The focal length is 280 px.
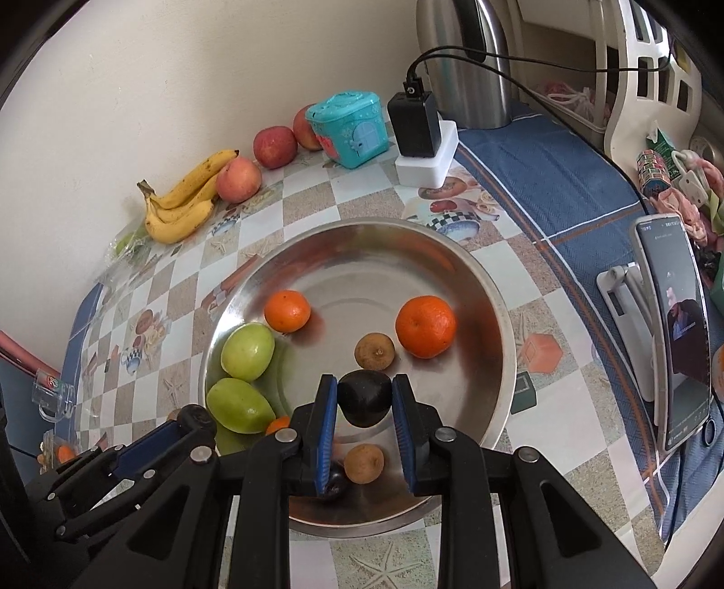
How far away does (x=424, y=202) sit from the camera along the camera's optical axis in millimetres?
258

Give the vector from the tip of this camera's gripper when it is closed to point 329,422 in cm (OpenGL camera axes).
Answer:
(-1.2, -0.2, 3.7)

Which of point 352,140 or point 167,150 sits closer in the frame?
point 352,140

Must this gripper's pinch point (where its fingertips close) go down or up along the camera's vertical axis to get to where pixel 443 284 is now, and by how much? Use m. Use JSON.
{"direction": "up", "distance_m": 0.056}

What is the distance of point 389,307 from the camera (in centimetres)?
21.5

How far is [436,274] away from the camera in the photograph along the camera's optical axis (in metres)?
0.201

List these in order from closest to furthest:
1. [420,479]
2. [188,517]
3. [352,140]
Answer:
[188,517] < [420,479] < [352,140]

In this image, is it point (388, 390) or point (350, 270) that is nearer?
point (388, 390)

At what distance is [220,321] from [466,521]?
0.768 feet

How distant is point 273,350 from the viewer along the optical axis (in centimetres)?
21.4

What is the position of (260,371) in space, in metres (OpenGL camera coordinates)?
(-0.079, -0.047, -0.205)

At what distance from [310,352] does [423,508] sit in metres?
0.144

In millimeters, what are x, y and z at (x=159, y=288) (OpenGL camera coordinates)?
(-309, 36, -346)

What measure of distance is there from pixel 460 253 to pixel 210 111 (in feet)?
1.614

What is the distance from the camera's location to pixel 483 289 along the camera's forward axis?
0.533 feet

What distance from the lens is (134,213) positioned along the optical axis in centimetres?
44.7

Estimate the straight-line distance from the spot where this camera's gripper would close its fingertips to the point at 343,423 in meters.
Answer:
0.070

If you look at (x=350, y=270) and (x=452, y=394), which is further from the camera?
(x=350, y=270)

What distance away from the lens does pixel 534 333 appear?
168mm

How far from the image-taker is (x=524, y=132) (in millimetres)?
278

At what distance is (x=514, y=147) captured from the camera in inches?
10.44

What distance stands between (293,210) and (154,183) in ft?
1.283

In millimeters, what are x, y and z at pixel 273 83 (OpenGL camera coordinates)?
(-149, 391, -338)

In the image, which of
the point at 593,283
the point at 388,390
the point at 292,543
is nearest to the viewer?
the point at 388,390

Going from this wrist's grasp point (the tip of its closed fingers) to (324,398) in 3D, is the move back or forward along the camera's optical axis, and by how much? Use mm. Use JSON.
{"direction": "back", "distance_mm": 28}

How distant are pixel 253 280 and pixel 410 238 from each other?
14.1 centimetres

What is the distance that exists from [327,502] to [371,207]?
267 mm
